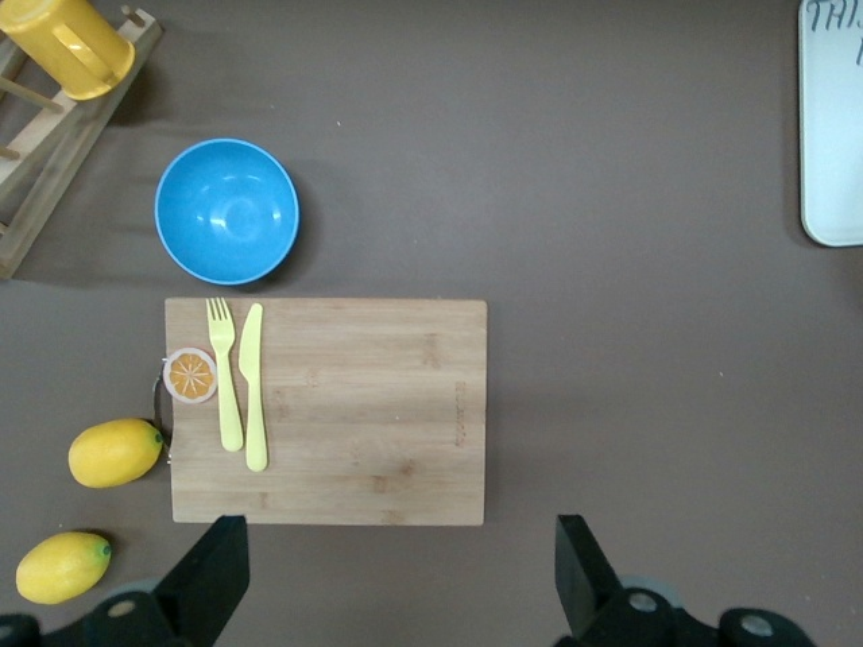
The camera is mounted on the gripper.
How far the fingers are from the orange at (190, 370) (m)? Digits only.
0.441
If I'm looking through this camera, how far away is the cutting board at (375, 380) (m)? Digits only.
0.539
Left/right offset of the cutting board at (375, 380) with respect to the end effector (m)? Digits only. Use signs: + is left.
+0.052
